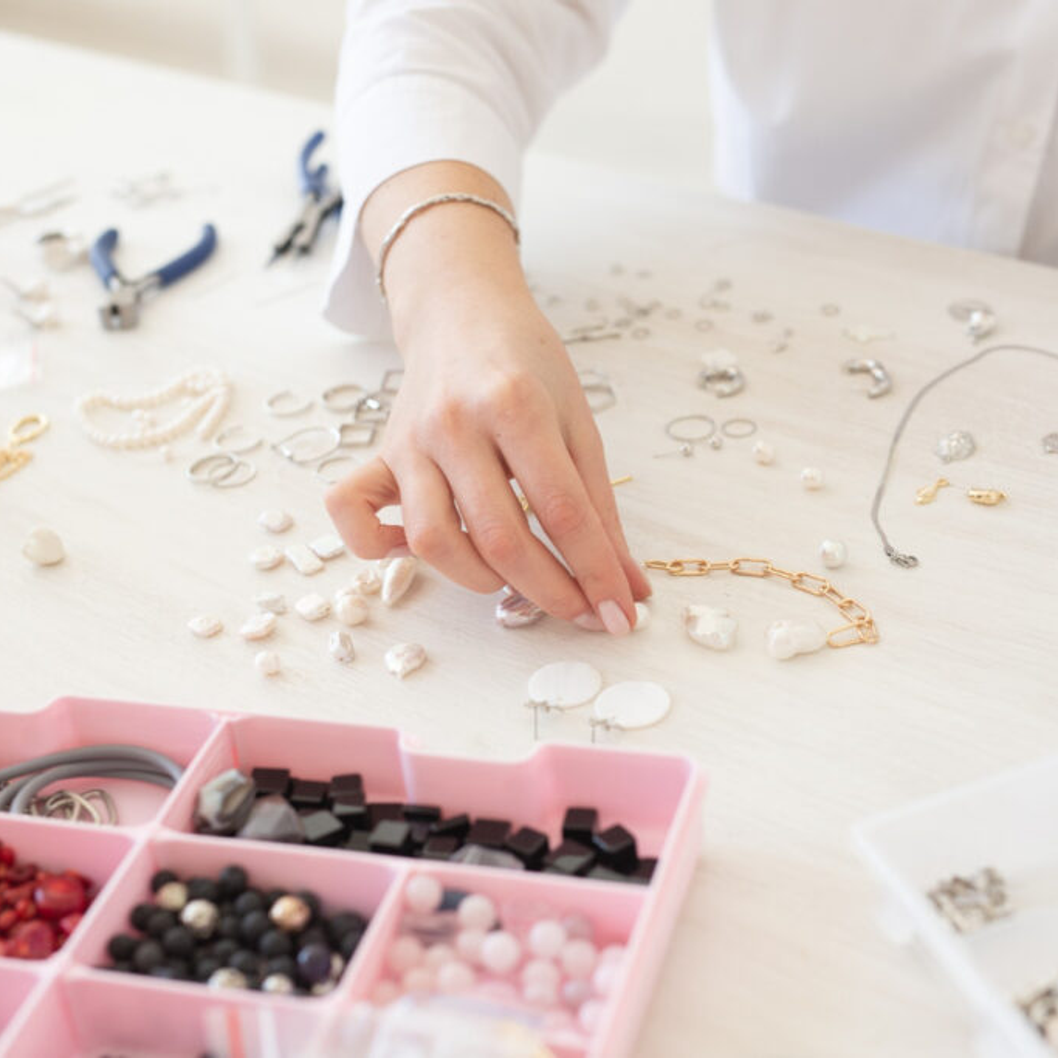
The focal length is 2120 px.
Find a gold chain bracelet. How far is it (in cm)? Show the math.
Position in the image: (795, 581)
Edges: (648, 558), (875, 623)
Apparent span = sqrt((875 - 648)**2 + (623 - 558)**2) = 236 px
Physical span ~ 10.2 cm
Distance = focal length * physical span / apparent span = 2120 * 10.2 / 236 = 91.6 cm
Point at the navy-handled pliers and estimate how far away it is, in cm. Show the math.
Position in the image: (312, 205)
Edges: (295, 256), (324, 133)
Apparent span = sqrt((324 - 295)**2 + (256 - 133)**2) = 126 px
Physical span ~ 7.2 cm
Distance = focal length * physical span / apparent span = 2120 * 7.2 / 126 = 121.1 cm
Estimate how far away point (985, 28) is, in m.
1.125
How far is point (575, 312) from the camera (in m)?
1.120
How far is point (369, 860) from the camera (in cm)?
77.4
